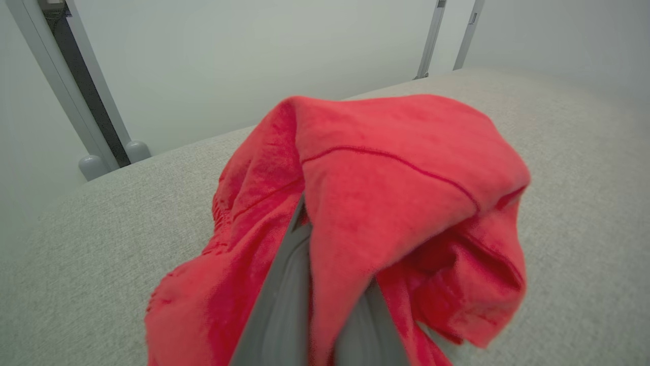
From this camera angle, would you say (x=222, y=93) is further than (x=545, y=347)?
Yes

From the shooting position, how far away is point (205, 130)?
580 mm

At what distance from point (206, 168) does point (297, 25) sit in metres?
0.490

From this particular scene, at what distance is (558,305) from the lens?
138mm

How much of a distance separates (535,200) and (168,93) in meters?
0.598

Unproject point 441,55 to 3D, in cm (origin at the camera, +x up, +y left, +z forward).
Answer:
(47.9, -45.5, 93.4)

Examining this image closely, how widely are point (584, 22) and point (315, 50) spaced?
0.698m

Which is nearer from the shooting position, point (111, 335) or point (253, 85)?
point (111, 335)

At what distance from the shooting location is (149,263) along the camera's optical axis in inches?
6.41

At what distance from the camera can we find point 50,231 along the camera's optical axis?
198mm

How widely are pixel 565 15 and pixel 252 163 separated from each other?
94.6cm

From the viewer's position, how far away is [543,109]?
385 mm

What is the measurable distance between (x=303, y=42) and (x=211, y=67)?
23.8 centimetres

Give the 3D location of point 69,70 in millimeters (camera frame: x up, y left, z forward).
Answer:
(177, 405, 376)

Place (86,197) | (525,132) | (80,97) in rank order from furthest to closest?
(80,97)
(525,132)
(86,197)

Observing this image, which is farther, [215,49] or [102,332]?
[215,49]

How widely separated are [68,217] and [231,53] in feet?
1.444

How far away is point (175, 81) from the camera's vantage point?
1.598 feet

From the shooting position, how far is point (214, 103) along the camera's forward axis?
55.9 centimetres

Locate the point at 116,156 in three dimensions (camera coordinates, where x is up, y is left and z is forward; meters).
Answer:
(0.048, 0.413, 0.486)

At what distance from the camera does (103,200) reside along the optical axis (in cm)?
22.3

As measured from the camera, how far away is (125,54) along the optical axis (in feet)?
1.353

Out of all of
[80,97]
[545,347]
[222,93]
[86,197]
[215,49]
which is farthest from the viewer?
[222,93]
